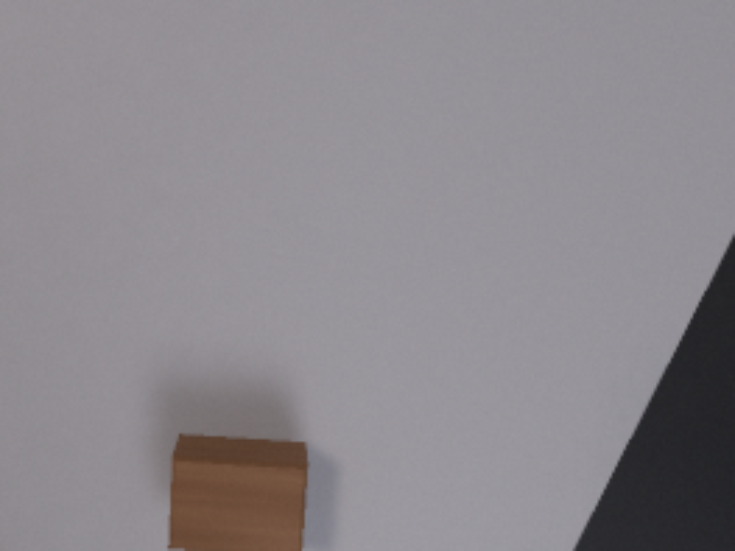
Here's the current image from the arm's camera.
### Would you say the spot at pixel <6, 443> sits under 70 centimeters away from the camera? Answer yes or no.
Yes

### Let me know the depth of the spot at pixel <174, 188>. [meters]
0.302

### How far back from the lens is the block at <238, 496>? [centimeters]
29.0

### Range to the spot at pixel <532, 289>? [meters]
0.316

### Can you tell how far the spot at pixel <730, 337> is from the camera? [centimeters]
32.7

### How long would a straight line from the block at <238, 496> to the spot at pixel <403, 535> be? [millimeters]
61

